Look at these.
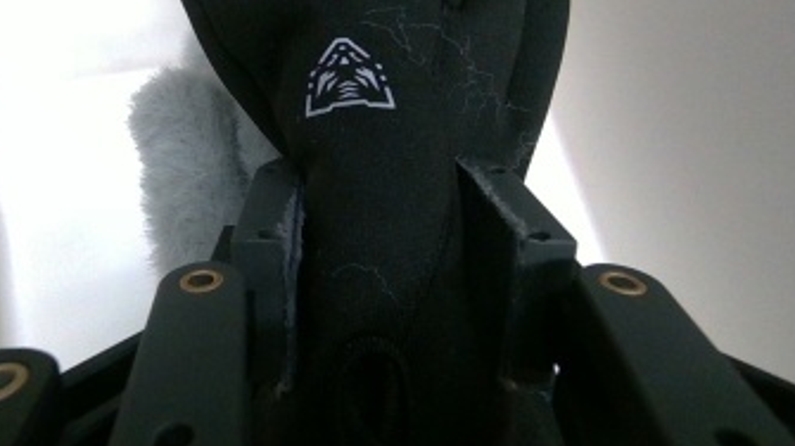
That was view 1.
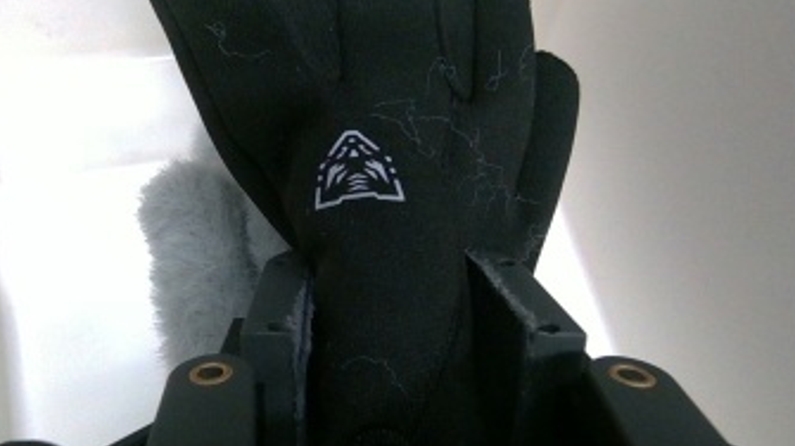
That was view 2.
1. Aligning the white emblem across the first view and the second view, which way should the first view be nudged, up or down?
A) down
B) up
A) down
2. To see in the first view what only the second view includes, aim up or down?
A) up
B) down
A) up
